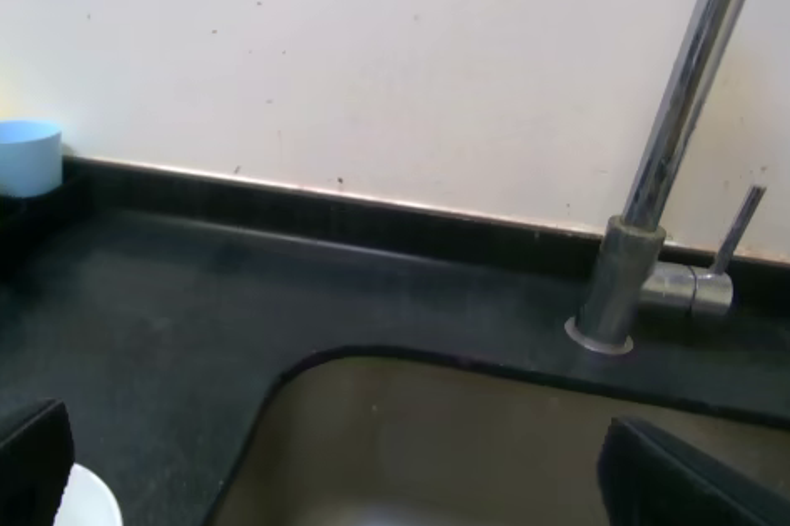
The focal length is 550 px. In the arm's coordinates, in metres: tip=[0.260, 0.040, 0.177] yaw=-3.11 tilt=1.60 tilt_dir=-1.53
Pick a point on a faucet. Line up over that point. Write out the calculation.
Faucet: at (662, 162)
Where the gripper would land: below the picture
Offset right in the picture ~ 0.200 m
Offset up in the picture ~ 0.264 m
Picture right, in the arm's axes = (cos(yaw), sin(yaw)) = (cos(-3.11), sin(-3.11)) = (-1.000, -0.032)
Picture up, in the arm's axes = (-sin(yaw), cos(yaw)) = (0.032, -1.000)
Move = offset right * picture right + offset up * picture up = 0.200 * (-1.000, -0.032) + 0.264 * (0.032, -1.000) = (-0.192, -0.270) m
Goal = tip + move = (0.260, 0.040) + (-0.192, -0.270) = (0.068, -0.230) m
Length of the move = sqrt((-0.192)**2 + (-0.270)**2) = 0.331 m
Lined up already (within 0.02 m)? 0.331 >= 0.02, so no
